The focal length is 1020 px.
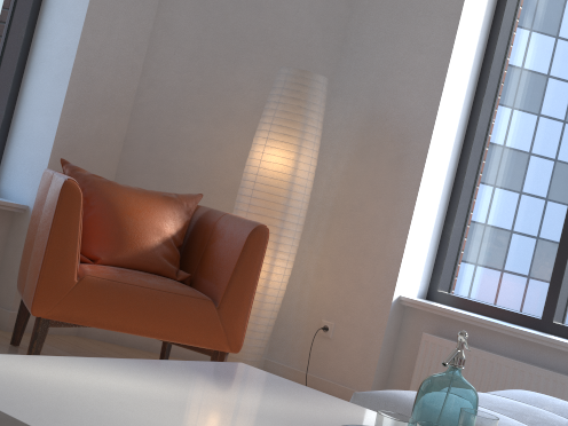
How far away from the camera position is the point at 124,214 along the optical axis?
4.27 meters

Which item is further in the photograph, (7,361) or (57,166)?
(57,166)

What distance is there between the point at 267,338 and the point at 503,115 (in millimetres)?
1696

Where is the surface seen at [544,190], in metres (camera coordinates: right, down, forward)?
(1.31, -0.11, 5.11)

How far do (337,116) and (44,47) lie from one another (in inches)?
60.4

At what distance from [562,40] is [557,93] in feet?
0.90

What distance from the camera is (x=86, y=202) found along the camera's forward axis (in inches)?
169

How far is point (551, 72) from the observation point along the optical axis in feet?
17.0

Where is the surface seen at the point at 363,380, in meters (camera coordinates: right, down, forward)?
(0.39, 0.82, 5.02)

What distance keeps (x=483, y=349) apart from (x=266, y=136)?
1436 millimetres

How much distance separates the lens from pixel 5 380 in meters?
1.84

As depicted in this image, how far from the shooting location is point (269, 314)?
487 centimetres

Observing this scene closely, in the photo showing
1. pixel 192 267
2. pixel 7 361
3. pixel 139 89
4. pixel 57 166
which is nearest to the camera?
pixel 7 361

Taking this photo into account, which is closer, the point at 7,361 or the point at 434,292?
the point at 7,361

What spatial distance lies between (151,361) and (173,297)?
1627mm

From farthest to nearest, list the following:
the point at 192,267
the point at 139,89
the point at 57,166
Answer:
the point at 139,89, the point at 57,166, the point at 192,267

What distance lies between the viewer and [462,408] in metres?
2.04

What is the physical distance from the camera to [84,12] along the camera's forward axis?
15.9 feet

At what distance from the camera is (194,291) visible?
4132 millimetres

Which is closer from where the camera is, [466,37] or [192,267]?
[192,267]

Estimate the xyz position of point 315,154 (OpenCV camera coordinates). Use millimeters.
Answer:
(152, -286, 4907)

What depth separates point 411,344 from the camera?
16.6 ft

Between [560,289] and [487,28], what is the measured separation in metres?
1.40
